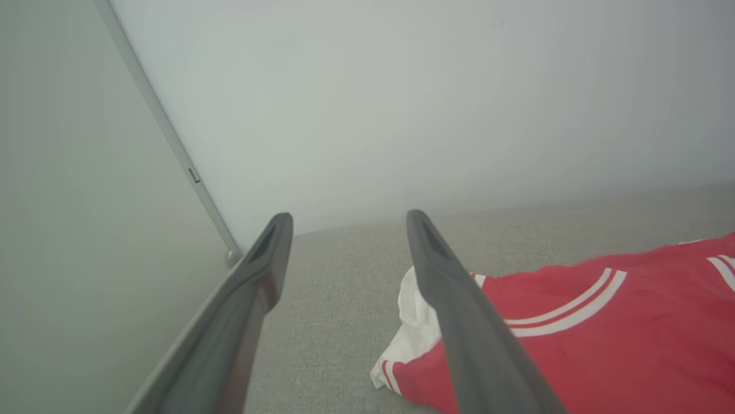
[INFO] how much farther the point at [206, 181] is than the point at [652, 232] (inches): 14.4
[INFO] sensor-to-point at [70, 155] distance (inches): 16.4
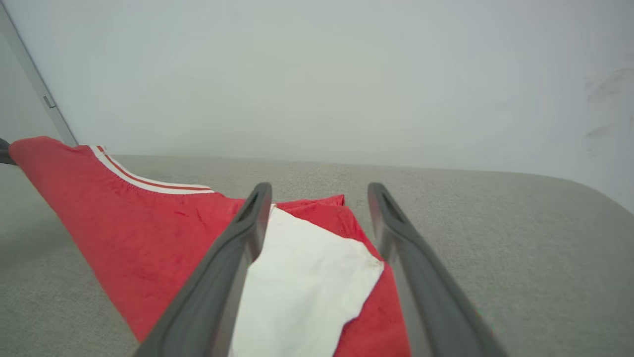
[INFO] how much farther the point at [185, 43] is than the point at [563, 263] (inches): 12.8
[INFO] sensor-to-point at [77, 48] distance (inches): 23.9
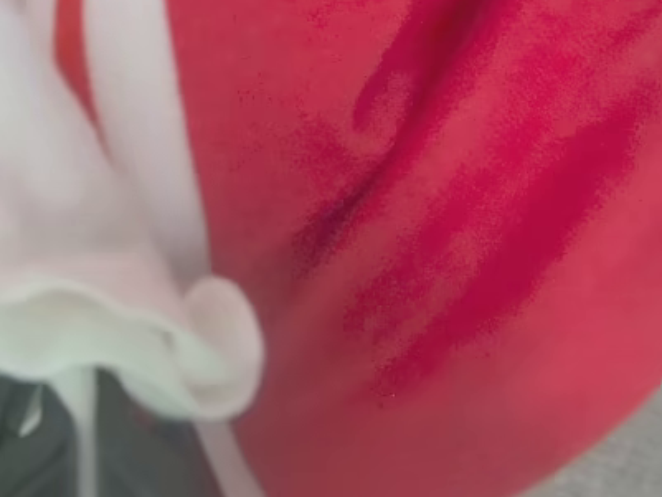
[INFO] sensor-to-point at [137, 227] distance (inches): 3.6
